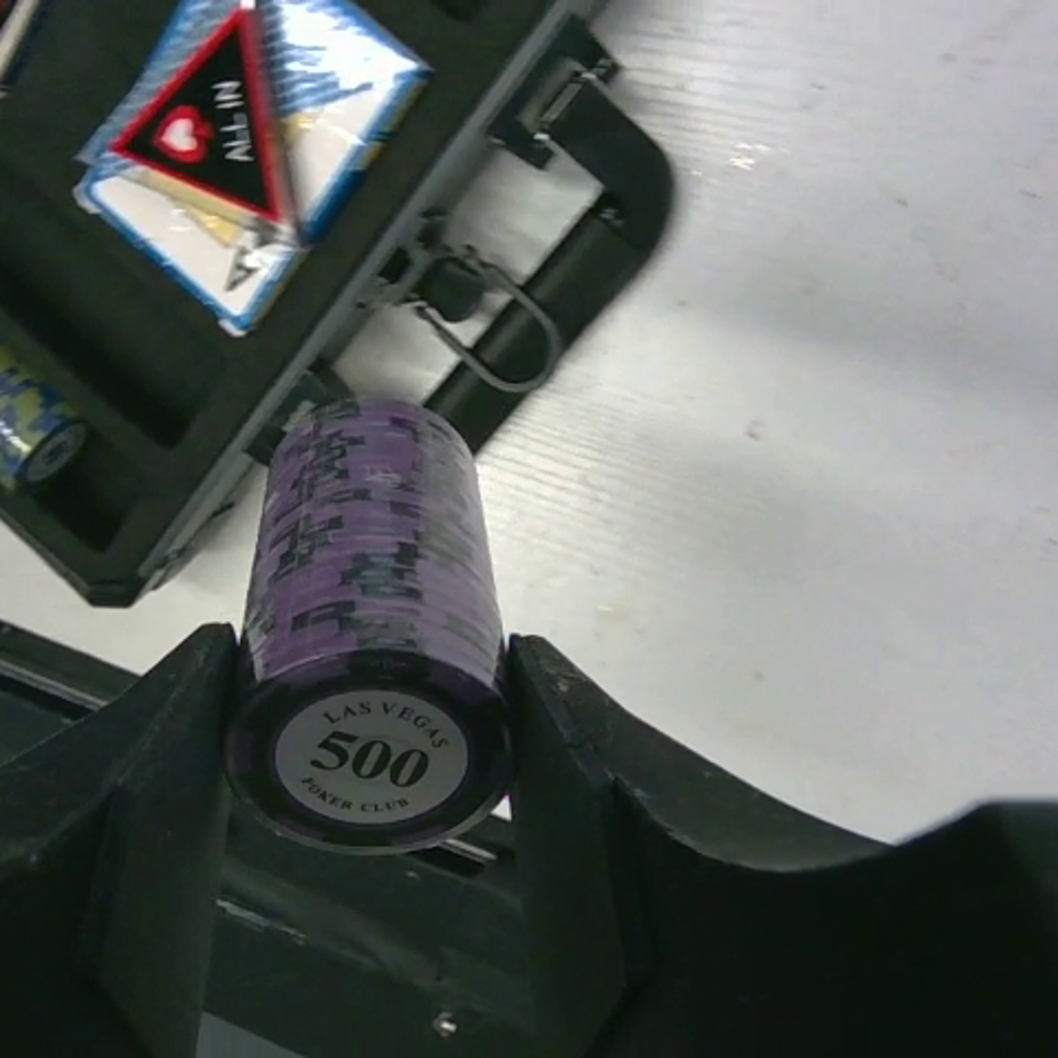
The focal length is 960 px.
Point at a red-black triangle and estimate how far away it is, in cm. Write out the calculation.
Position in the image: (206, 131)
Edges: (179, 76), (285, 175)
Size in the image = √((285 − 179)² + (175 − 76)²) = 145 px
Actual size ≈ 4.0 cm
Depth = focal length × actual size ÷ size in the image = 960 × 4.0 ÷ 145 = 26.5 cm
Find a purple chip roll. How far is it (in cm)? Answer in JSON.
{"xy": [366, 721], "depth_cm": 12.4}
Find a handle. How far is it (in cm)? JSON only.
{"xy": [600, 254], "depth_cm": 28.5}
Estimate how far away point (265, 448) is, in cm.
30.5
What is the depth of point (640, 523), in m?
0.328
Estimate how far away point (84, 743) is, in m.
0.095
